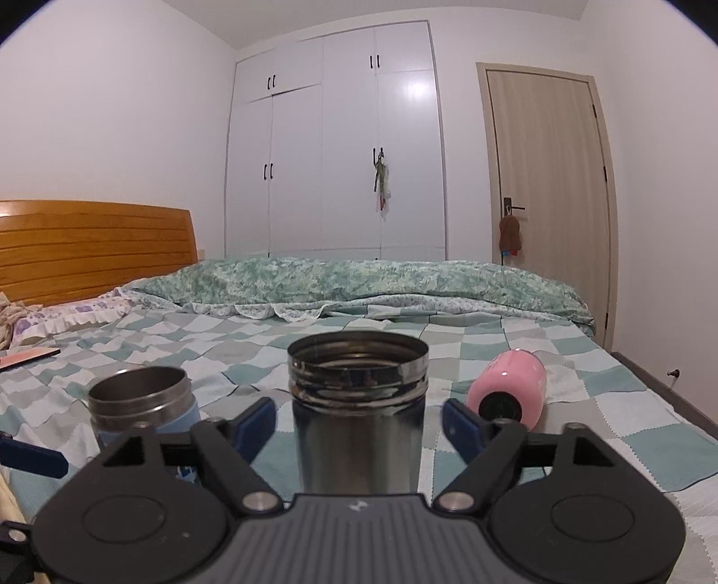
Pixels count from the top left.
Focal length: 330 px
Of the pair the steel cup at [357, 411] and the spot at [413, 125], the one farther out is the spot at [413, 125].
Of the spot at [628, 375] and the pink cup at [509, 389], the more distant from the viewpoint is the spot at [628, 375].
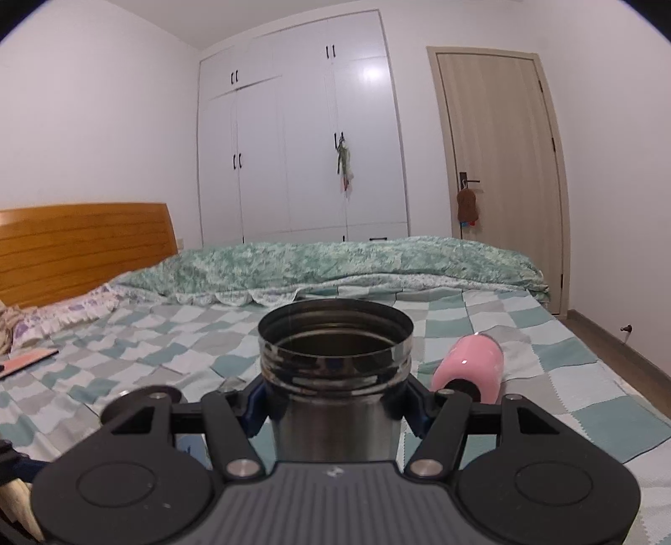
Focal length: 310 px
Of the pair the wooden headboard at [84, 247] and the green duvet at [335, 264], the one farther out is the wooden headboard.
Of the steel cup at [335, 377] and the spot at [365, 327], the more distant from the viewpoint is the spot at [365, 327].
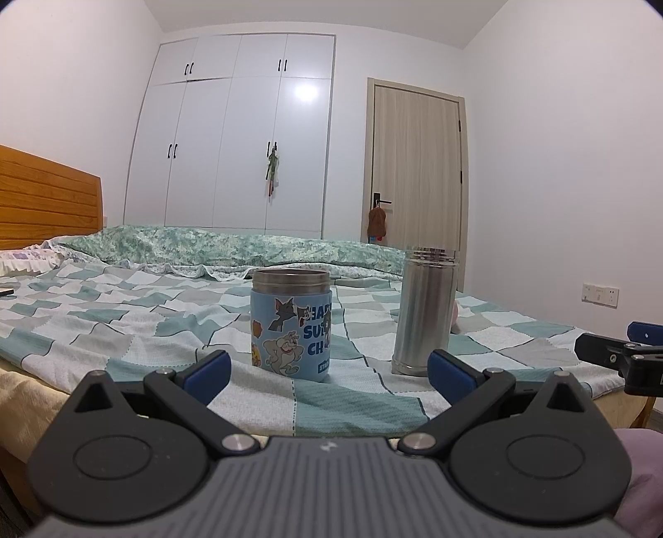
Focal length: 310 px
Of the pair the spot at [493, 246] and the blue cartoon cup at [291, 325], the one farther out is the spot at [493, 246].
Of the spot at [369, 385] and the spot at [322, 99], the more distant from the viewpoint is the spot at [322, 99].
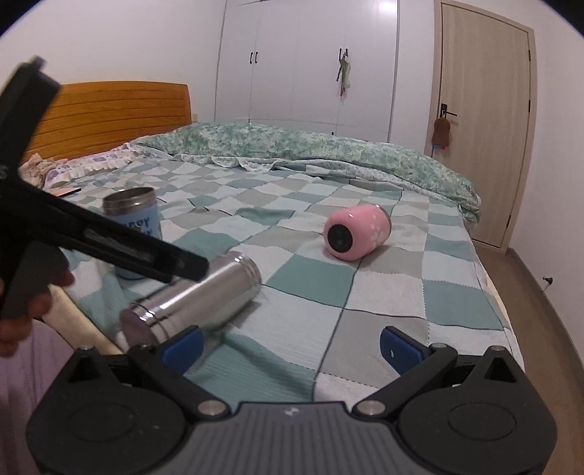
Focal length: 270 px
Of the pair the wooden headboard at [109, 109] and the spot at [346, 144], the one farther out is the wooden headboard at [109, 109].
Of the spot at [138, 178] and the steel cup at [197, 303], the more distant from the viewpoint is the spot at [138, 178].
